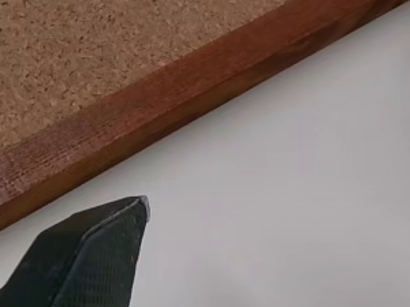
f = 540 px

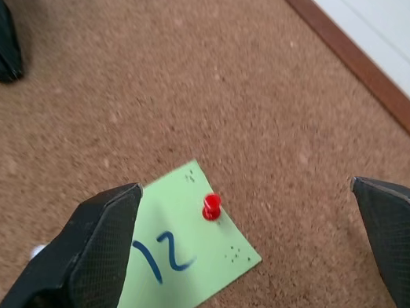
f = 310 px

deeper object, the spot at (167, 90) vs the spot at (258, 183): the spot at (167, 90)
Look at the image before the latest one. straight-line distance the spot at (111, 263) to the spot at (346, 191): 11.7 centimetres
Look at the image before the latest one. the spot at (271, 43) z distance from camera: 19.3 centimetres
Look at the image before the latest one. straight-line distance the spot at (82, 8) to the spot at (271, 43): 7.4 centimetres
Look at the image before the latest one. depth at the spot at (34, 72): 20.1 centimetres
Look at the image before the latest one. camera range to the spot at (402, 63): 20.3 centimetres
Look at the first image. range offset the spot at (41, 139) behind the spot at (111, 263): 10.2 centimetres
